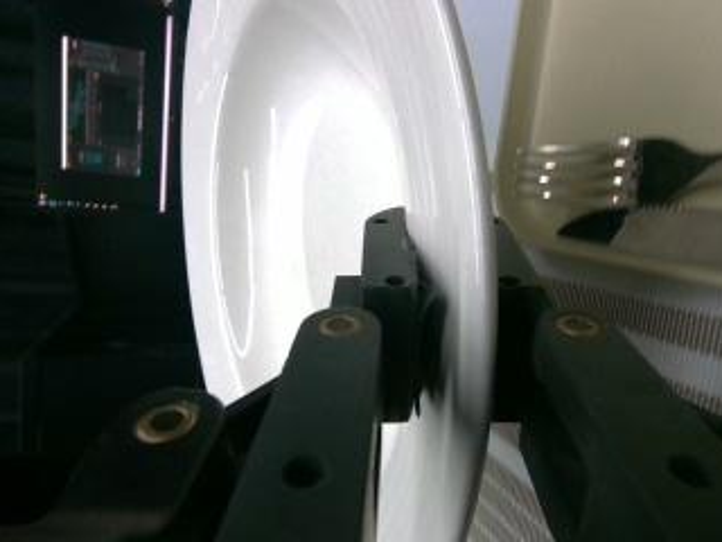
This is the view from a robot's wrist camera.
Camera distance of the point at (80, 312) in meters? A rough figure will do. 1.7 m
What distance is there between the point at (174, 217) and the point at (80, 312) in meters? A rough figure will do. 0.4 m
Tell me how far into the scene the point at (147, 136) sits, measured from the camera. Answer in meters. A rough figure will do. 1.6 m
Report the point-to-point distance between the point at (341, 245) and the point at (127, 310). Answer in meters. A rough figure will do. 1.7 m
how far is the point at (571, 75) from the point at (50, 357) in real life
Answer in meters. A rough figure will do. 1.5 m
